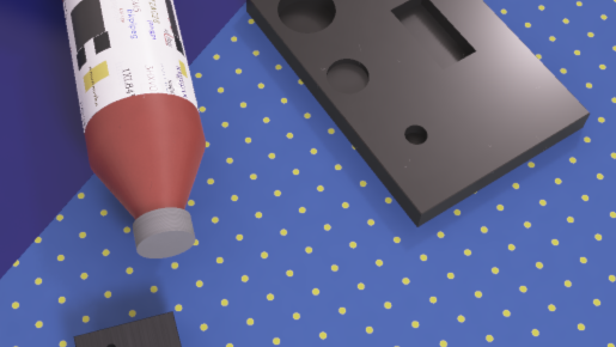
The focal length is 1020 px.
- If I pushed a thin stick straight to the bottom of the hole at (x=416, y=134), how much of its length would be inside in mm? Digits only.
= 8
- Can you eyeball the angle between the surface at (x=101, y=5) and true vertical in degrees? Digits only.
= 72
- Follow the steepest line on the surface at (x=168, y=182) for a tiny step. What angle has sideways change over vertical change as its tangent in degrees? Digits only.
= 54
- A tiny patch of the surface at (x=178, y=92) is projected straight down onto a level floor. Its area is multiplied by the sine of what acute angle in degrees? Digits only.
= 45
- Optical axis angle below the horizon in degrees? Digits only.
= 61
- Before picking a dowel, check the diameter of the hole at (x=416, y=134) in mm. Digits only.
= 13
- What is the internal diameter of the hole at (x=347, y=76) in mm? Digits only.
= 25
